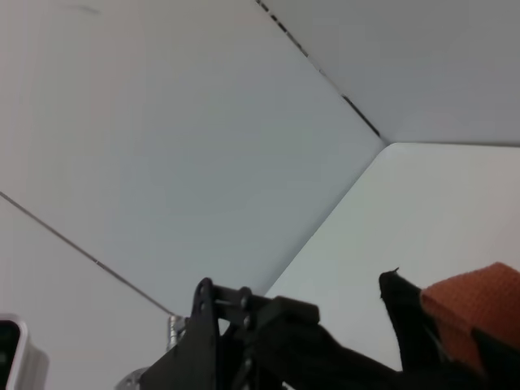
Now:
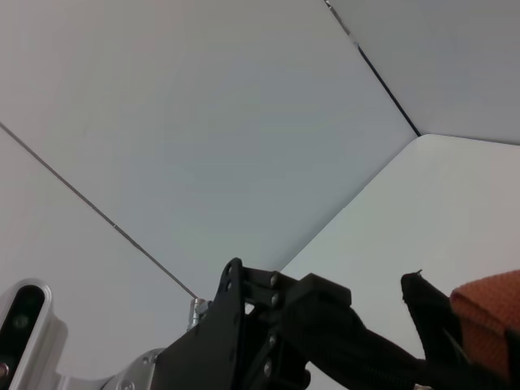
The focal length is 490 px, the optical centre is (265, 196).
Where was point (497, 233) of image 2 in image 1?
[466, 231]
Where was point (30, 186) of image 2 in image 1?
[8, 230]
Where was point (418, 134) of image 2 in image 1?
[386, 143]
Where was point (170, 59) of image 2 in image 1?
[136, 93]
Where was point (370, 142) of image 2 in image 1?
[341, 155]
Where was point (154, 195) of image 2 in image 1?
[133, 227]
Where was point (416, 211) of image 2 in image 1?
[389, 217]
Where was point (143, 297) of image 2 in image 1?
[131, 330]
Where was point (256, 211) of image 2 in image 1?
[236, 233]
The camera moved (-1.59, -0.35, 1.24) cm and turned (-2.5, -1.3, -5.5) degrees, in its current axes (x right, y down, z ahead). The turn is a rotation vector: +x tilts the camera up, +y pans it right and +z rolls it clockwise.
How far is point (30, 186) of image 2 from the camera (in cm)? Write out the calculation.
Match in image 1: (8, 230)
Lens distortion: small
Without the rotation = (8, 230) rotated by (2.5, 1.3, 5.5) degrees = (21, 184)
Parallax in x = 21 - 30 = -9 px, too small to triangulate
Estimated depth ≈ 57.3 cm
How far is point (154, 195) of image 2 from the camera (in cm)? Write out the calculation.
Match in image 1: (133, 227)
Lens distortion: small
Without the rotation = (133, 227) rotated by (2.5, 1.3, 5.5) degrees = (144, 193)
Parallax in x = 144 - 154 = -10 px
Pixels from centre = 144 - 265 = -121 px
Depth = (focal length × move right - pixels from centre × move ahead) / parallax = (490 × (-1.59) - (-121) × 1.24) / (-10) = (-779.1 - (-150.04)) / (-10) = -629.06 / (-10) = 62.9 cm
